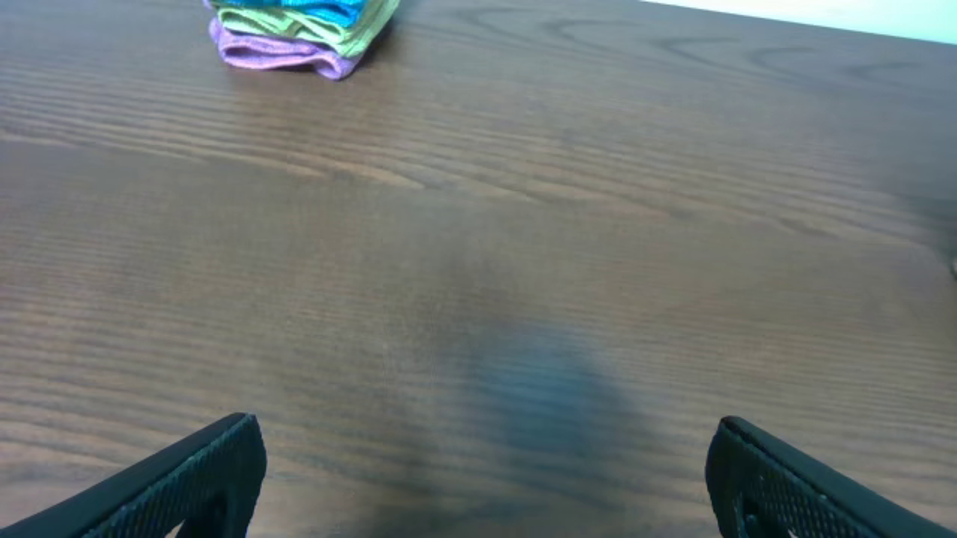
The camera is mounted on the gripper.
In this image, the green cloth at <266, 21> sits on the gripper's left.
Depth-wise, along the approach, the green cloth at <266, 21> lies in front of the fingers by 12.3 inches.
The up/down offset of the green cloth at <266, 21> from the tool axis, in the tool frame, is 3.2 inches up.
